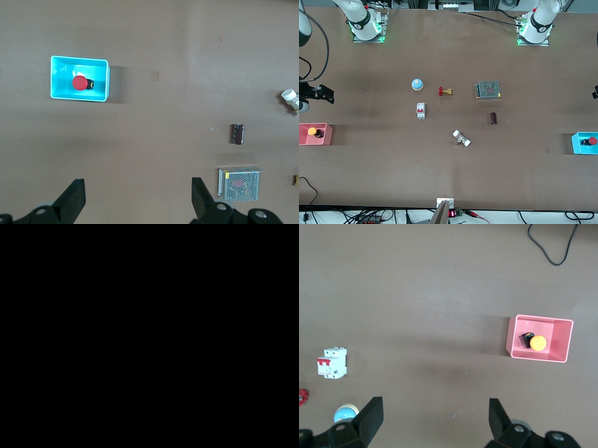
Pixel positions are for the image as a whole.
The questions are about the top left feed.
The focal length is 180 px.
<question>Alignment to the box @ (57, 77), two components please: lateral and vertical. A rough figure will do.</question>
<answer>Needs 244 millimetres left and 133 millimetres up to point at the box @ (57, 77).</answer>
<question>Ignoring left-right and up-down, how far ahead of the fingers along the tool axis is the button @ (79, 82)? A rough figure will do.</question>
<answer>About 303 millimetres.</answer>
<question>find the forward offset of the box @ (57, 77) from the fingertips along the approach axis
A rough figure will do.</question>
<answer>335 millimetres from the fingertips.</answer>
